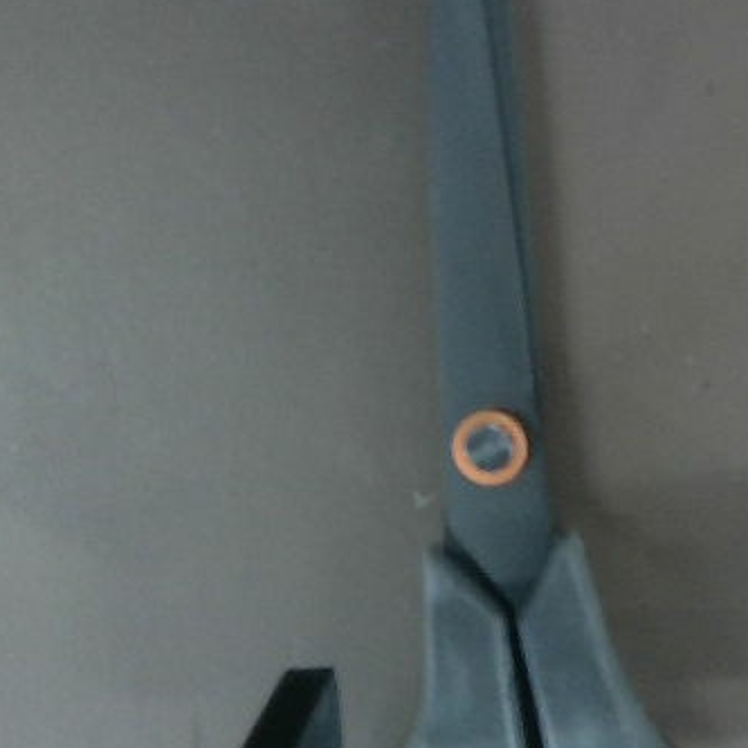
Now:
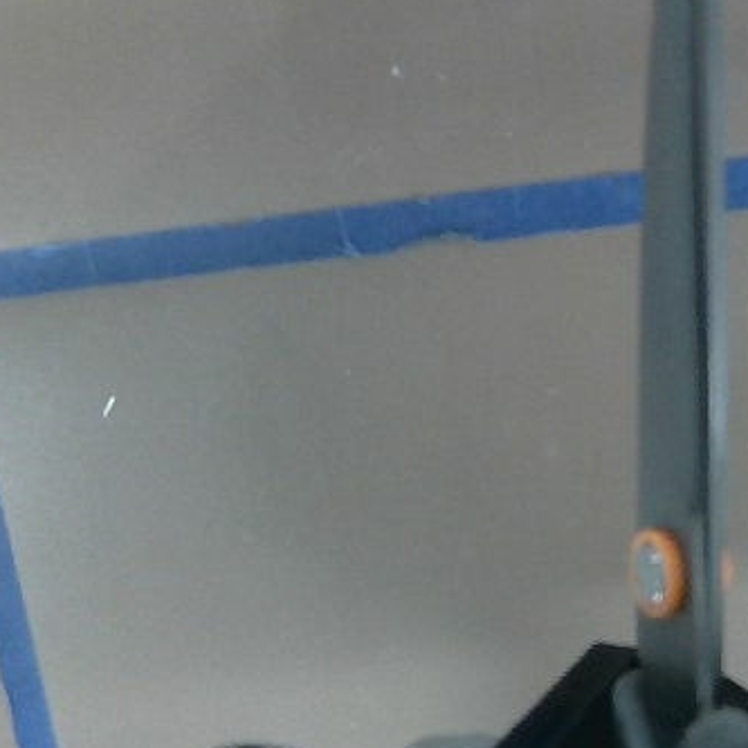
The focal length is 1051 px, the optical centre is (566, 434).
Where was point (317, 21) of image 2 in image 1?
out of view
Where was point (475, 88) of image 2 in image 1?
out of view
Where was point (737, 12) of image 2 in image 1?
out of view
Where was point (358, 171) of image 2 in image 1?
out of view
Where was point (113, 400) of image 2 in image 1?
out of view
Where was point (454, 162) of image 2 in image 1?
out of view
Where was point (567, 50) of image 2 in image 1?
out of view
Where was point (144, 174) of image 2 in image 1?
out of view
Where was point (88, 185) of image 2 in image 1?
out of view
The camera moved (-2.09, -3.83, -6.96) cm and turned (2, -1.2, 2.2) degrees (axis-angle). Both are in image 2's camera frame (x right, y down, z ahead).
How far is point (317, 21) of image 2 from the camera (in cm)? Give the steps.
In image 1: out of view, so can't triangulate
Estimated depth ≈ 20.5 cm
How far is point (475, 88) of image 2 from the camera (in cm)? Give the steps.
In image 1: out of view, so can't triangulate
Estimated depth ≈ 20.4 cm
